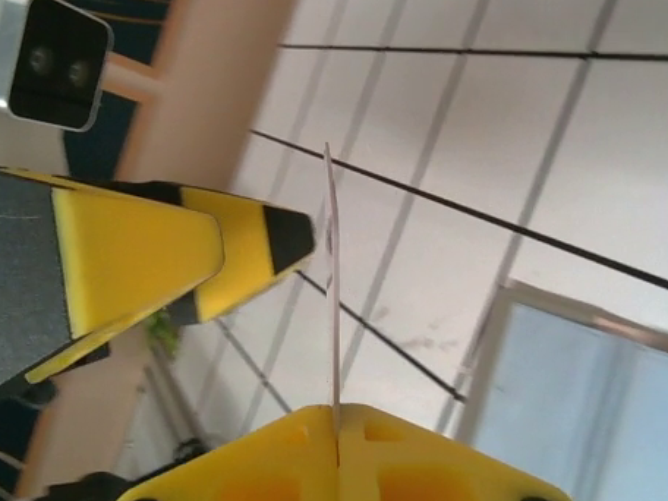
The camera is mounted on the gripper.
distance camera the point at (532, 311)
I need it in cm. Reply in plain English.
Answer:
It's 29.4 cm away.
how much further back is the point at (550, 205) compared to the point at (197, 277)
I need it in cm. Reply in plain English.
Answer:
Roughly 16.3 cm farther from the camera.
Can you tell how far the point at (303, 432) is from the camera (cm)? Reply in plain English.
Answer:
Its depth is about 8.1 cm.
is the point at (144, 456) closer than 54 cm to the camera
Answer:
No.
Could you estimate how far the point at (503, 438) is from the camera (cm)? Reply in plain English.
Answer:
It's 29.2 cm away.
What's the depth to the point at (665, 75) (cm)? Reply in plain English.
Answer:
Roughly 26.8 cm.
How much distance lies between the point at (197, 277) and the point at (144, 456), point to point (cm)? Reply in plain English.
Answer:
I get 64.0 cm.
